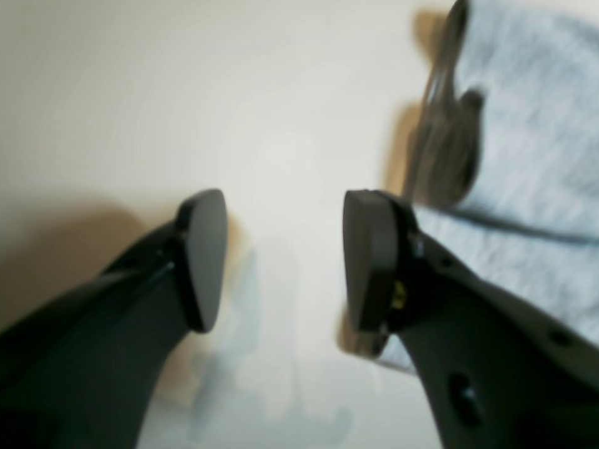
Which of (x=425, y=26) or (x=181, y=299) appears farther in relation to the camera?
(x=425, y=26)

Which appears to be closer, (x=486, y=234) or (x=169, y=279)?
(x=169, y=279)

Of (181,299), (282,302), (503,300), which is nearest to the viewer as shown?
(503,300)

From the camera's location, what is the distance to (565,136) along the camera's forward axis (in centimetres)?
17.2

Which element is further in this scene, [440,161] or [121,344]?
[440,161]

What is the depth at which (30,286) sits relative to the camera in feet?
0.534

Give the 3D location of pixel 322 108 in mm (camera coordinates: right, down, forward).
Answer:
(12, -61, 179)

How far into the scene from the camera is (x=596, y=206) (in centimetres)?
16.6

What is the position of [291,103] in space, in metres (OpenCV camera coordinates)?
(-0.005, -0.063, 0.178)

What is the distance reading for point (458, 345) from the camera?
7.3cm

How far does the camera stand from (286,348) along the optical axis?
6.41 inches

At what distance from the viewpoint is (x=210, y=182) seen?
0.561 feet

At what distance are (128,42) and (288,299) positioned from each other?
6.28 inches

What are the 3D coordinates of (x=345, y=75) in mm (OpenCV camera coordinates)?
(24, -79, 181)

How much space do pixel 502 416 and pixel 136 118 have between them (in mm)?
188

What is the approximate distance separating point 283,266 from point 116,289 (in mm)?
103

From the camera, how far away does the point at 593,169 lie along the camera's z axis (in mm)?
169

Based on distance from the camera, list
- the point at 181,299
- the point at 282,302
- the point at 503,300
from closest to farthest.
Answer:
the point at 503,300, the point at 181,299, the point at 282,302

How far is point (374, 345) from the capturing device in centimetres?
16.2

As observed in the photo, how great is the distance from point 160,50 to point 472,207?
17.8cm

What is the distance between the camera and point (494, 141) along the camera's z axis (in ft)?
0.527

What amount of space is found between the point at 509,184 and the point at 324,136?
3.59 inches

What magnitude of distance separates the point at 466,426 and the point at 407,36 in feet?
0.601
